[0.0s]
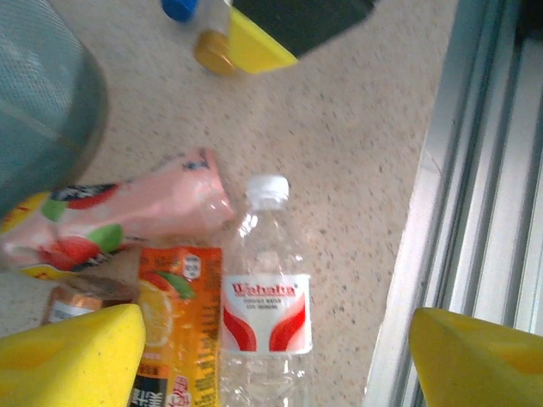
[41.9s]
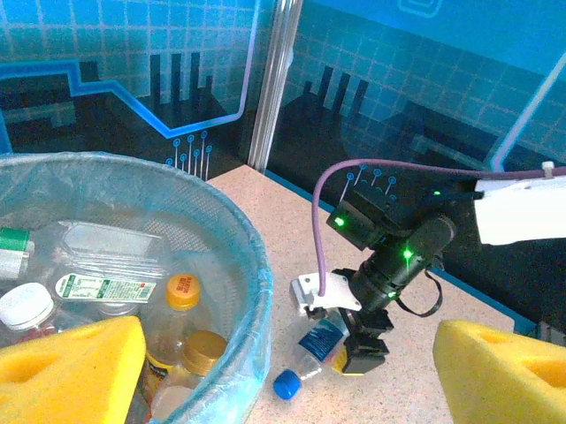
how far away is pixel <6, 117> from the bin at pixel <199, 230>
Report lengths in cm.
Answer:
about 31.7 cm
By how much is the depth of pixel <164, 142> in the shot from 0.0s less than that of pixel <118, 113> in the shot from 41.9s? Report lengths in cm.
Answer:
24.5 cm
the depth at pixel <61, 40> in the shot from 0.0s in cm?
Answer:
about 25.6 cm
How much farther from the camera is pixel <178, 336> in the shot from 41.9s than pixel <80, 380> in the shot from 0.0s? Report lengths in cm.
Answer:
25.0 cm
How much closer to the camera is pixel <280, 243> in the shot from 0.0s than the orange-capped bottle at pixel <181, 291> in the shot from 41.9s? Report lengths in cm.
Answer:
5.6 cm
